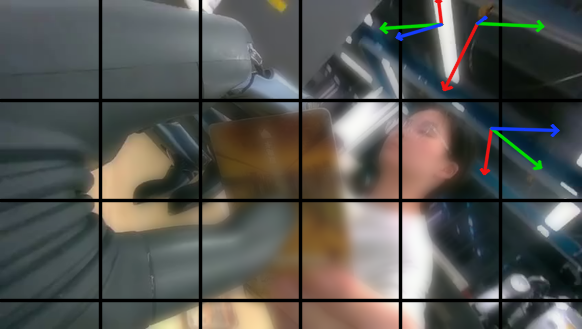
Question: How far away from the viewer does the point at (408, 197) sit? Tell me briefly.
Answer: 70.9 cm.

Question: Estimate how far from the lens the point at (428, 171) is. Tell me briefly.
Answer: Close to 68.2 cm.

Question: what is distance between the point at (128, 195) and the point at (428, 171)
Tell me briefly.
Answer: Around 61.3 cm.

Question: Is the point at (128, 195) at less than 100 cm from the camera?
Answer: yes

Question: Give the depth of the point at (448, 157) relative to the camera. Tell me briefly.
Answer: The point at (448, 157) sits about 67.4 cm away.

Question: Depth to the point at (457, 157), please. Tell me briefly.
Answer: Maybe 67.2 cm.

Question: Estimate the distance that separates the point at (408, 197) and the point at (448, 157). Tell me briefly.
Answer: Roughly 12.6 cm.

